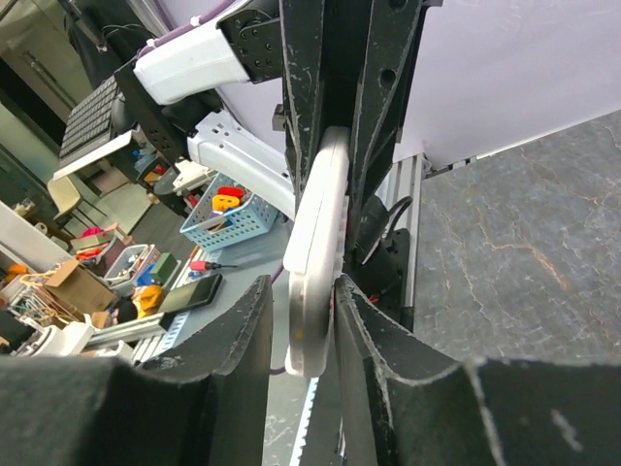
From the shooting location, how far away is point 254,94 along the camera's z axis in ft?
2.52

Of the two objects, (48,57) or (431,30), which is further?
(48,57)

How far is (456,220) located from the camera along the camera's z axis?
59.6 centimetres

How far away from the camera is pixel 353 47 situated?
0.20 metres

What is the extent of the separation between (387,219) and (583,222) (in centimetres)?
21.9

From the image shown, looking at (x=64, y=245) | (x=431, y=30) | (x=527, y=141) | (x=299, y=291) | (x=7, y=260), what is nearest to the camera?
(x=299, y=291)

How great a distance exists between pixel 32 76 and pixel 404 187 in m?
5.20

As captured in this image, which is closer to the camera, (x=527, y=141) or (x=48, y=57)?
(x=527, y=141)

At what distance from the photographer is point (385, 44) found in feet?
0.63

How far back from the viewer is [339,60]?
0.20 m

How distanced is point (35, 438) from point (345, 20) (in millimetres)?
202

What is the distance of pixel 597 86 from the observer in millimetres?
634

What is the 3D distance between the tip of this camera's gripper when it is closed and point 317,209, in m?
0.03

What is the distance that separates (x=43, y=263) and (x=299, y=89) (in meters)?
3.80

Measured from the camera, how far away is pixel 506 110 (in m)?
0.69

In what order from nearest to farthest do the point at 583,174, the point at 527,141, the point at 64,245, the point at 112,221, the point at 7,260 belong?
the point at 583,174
the point at 527,141
the point at 7,260
the point at 64,245
the point at 112,221

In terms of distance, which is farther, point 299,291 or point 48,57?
point 48,57

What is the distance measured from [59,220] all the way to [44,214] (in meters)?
0.21

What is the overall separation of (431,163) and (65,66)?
513.5cm

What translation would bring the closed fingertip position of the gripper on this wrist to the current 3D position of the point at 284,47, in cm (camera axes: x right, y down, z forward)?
(-1.0, -10.5, 4.9)

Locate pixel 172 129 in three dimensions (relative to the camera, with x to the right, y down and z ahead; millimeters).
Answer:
(-165, -123, 499)

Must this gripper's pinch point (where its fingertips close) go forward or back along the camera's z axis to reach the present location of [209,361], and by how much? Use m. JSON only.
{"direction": "back", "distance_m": 0.075}

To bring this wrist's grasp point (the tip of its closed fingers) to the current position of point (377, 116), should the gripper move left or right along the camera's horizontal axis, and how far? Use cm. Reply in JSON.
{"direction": "right", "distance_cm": 3.4}

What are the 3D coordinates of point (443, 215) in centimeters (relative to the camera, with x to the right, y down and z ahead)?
(19.7, -2.7, 62.1)

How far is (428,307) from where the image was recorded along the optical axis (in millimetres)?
508

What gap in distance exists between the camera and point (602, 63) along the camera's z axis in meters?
0.61

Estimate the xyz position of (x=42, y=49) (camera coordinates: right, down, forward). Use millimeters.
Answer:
(-2909, -1984, 4493)
